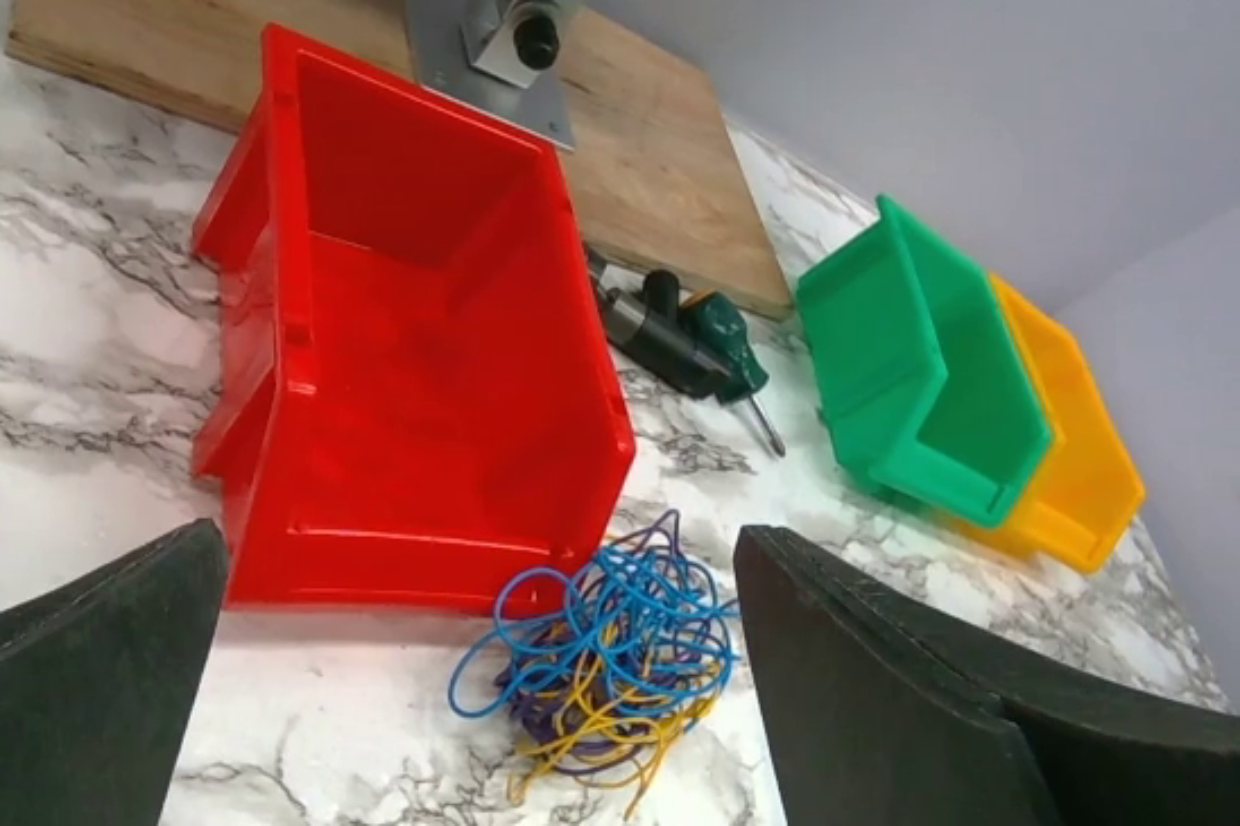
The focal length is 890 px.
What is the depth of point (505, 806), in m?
0.289
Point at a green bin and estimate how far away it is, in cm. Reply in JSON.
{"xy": [931, 403], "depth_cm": 47.8}
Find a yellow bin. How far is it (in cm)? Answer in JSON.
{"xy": [1075, 508], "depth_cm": 61.4}
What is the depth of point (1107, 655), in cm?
62.0
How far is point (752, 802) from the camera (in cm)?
35.5
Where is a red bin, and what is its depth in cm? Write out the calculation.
Pixel: (417, 433)
Endpoints: (411, 604), (416, 86)
Size in the image = √((416 − 411)² + (604 − 86)²) = 518 px
Real size ≈ 17.8 cm
Distance from the camera = focal length × real size ÷ size in the image = 890 × 17.8 ÷ 518 = 30.6 cm
